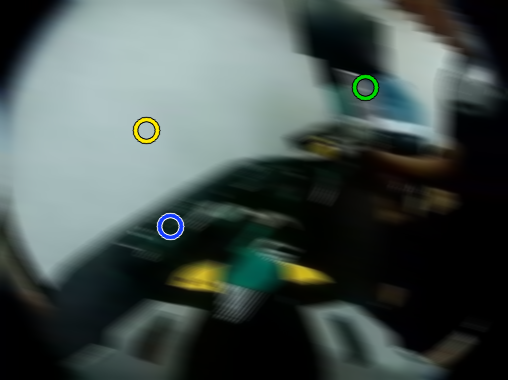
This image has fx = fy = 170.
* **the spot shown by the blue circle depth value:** 12.5 in
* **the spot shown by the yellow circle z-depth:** 21.0 in
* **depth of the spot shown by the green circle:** 22.0 in
